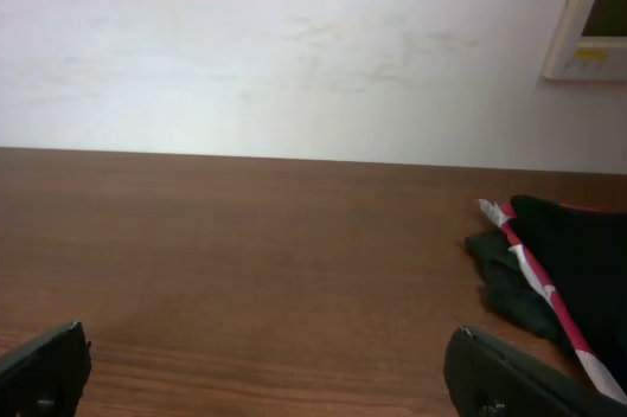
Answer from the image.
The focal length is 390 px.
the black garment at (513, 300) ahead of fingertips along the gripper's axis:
19.8 cm
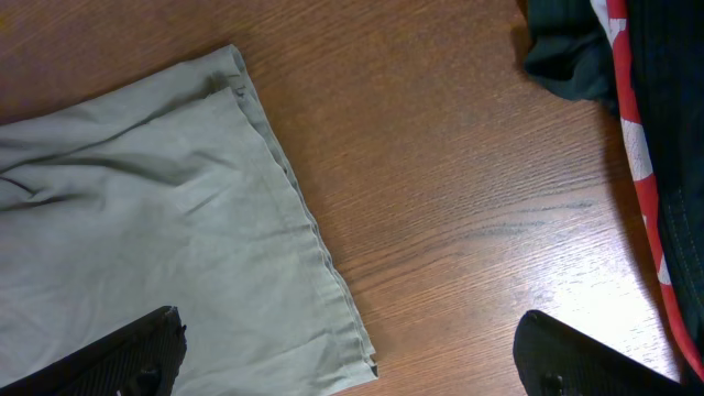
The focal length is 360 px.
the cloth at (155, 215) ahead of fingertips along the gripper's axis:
17.8 cm
